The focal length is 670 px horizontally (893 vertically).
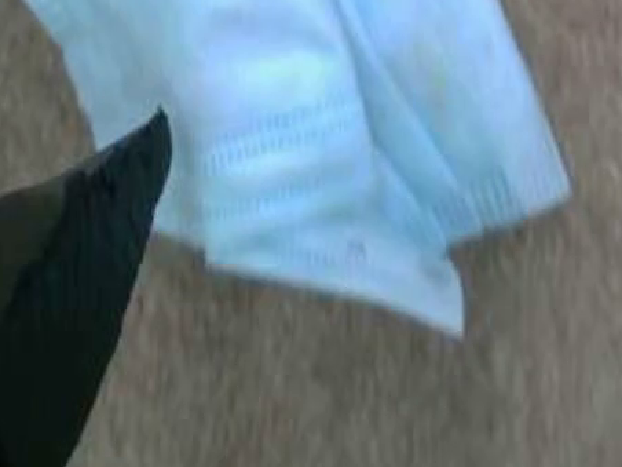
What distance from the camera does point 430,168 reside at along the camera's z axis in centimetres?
13.1

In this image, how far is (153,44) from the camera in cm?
12.2

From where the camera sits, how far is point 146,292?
149mm

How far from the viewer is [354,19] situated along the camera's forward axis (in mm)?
128

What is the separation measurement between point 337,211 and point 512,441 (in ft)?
0.188

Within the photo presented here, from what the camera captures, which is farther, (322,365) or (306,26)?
(322,365)

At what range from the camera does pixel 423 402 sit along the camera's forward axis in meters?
0.145

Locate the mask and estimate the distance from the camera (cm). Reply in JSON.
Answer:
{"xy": [288, 18], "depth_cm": 11.4}

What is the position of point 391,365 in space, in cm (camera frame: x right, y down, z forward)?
(1.8, 2.1, 14.5)

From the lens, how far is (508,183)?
13.0 cm

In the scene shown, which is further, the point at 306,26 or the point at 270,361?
the point at 270,361

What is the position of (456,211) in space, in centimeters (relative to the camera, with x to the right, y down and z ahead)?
(3.0, -0.3, 13.3)

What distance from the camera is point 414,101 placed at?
0.129 m

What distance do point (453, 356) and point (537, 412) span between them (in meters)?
0.021

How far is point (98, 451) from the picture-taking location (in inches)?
5.81

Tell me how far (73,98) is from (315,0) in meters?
0.065

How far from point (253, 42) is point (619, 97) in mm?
88
